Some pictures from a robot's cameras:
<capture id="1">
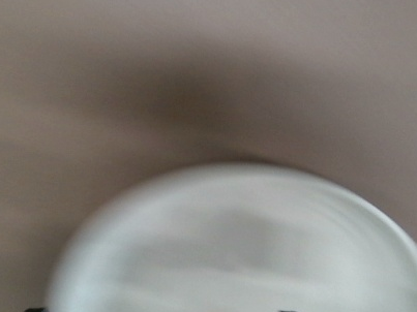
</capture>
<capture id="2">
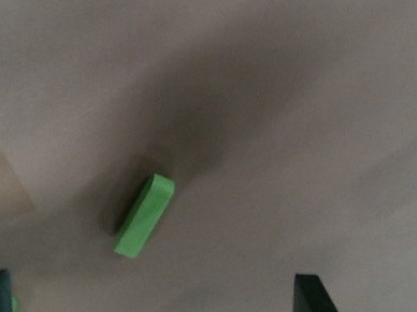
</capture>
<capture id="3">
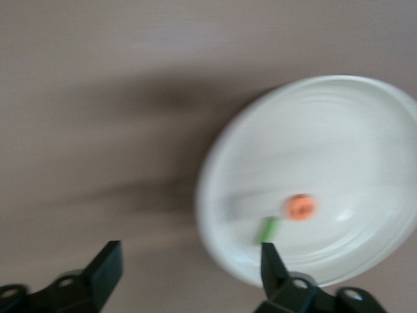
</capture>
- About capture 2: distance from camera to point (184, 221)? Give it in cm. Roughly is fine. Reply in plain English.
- About 18 cm from the camera.
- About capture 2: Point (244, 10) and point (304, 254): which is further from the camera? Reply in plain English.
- Point (304, 254) is more distant.
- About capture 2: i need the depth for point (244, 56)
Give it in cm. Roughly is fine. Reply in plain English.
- The camera is 15 cm from point (244, 56).
